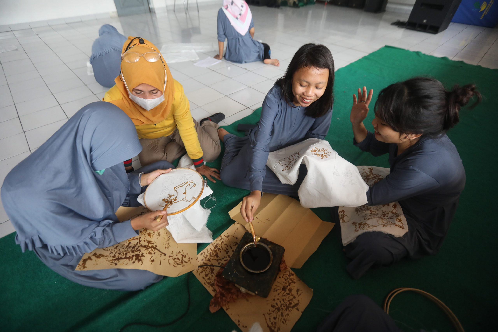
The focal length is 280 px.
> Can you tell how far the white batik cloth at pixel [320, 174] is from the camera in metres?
1.070
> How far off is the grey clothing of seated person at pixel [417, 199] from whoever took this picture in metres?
1.071
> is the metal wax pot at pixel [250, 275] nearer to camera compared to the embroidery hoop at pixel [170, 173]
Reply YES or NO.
YES
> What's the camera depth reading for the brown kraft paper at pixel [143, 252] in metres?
1.044
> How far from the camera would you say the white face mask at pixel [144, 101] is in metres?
1.147
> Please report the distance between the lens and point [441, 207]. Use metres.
1.039
